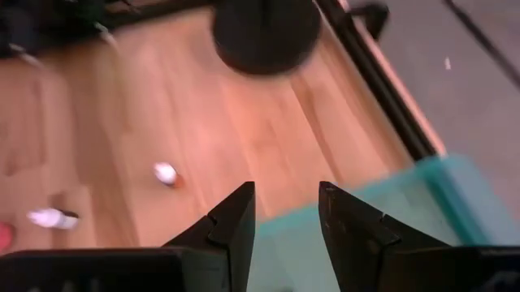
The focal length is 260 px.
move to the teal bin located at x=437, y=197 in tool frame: Right: 7.1 inches, down: 3.8 inches and forward: 6.1 inches
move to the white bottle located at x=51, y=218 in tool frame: Left: 8.5 inches, down: 3.8 inches and forward: 4.5 inches
